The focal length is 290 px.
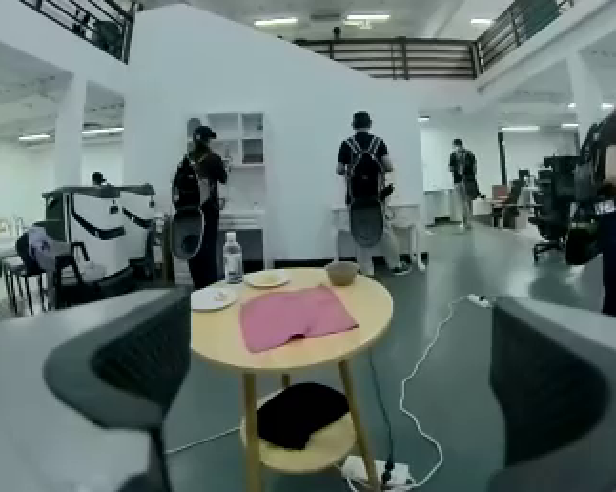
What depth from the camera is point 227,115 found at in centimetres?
311.8

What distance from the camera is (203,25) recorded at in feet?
9.786

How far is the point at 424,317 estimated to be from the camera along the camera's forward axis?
7.151 feet

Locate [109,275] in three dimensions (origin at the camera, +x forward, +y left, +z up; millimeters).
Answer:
(2575, 1868, -369)

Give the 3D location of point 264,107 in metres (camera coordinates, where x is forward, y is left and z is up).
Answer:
(3.134, 0.558, 1.611)

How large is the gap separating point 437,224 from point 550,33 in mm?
3908

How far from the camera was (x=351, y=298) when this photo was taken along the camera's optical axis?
0.853m

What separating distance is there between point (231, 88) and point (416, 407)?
11.597 feet

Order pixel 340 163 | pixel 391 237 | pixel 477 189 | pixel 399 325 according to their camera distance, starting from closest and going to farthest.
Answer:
pixel 399 325 → pixel 340 163 → pixel 391 237 → pixel 477 189

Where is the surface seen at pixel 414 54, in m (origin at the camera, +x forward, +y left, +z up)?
(4.205, -1.954, 3.432)

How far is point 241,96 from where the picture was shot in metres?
3.127

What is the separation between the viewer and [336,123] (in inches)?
123.08

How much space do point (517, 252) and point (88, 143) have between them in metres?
7.021

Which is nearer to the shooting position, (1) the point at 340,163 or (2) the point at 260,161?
(1) the point at 340,163

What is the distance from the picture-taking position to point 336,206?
10.359 ft

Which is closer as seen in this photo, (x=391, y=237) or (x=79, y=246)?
(x=79, y=246)

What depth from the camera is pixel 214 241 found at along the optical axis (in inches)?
108.06

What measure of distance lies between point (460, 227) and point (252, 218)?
406.7 centimetres

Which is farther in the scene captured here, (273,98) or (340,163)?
(273,98)

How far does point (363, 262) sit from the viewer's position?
294.6 cm

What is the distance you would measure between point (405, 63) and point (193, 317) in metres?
5.277

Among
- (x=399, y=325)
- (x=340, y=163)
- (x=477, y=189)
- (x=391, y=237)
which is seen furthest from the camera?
(x=477, y=189)

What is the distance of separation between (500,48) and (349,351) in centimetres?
536.9
